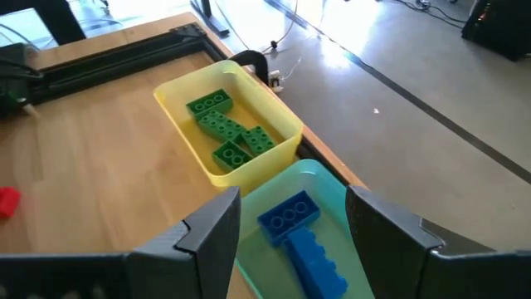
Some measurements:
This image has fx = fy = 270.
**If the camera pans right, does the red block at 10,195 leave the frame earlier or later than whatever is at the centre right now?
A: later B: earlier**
B

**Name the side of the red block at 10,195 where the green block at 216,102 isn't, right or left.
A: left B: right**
A

